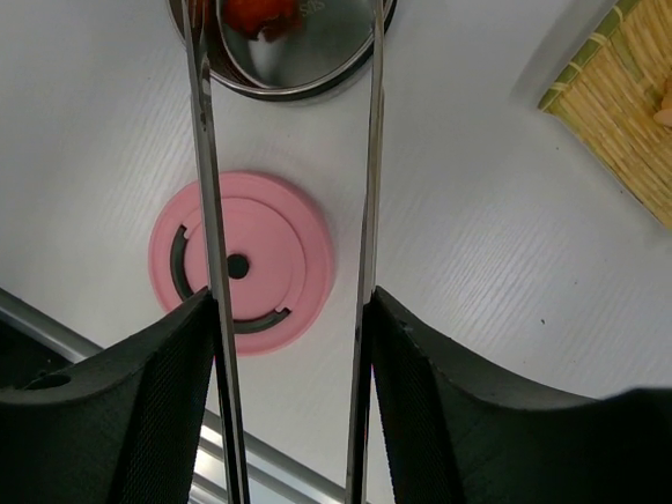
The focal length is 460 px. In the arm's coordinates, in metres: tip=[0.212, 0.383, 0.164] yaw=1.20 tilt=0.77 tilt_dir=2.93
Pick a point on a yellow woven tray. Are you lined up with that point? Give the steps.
Yellow woven tray: at (606, 94)
Going straight down, the gripper lands at: (326, 238)
Gap right in the image ~ 0.150 m
Gap up in the image ~ 0.083 m
Image right, in the arm's axes = (cos(yaw), sin(yaw)) = (cos(1.20), sin(1.20)) = (0.362, 0.932)
Image up, in the arm's axes = (-sin(yaw), cos(yaw)) = (-0.932, 0.362)
Move = gap right * image right + gap up * image up = 0.150 * (0.362, 0.932) + 0.083 * (-0.932, 0.362) = (-0.023, 0.170) m
New position = tip + move = (0.212, 0.383) + (-0.023, 0.170) = (0.189, 0.553) m
Length of the move = sqrt((-0.023)**2 + 0.170**2) = 0.172 m
Lined up (within 0.02 m)? 0.172 >= 0.02, so no
